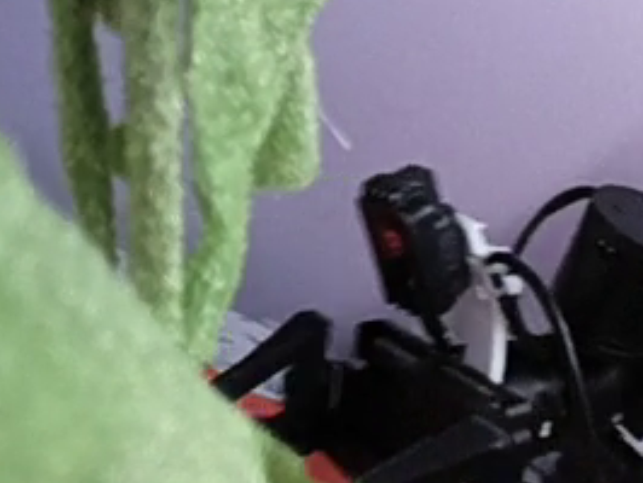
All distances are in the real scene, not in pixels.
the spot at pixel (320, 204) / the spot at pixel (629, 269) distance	52.0 centimetres
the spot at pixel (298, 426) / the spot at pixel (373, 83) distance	48.2 centimetres
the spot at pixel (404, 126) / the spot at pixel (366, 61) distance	7.2 centimetres
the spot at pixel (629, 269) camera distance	32.9 centimetres
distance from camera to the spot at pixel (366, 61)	76.9 centimetres
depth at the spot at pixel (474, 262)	29.9 centimetres
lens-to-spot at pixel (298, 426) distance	35.5 centimetres
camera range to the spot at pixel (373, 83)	77.5 centimetres
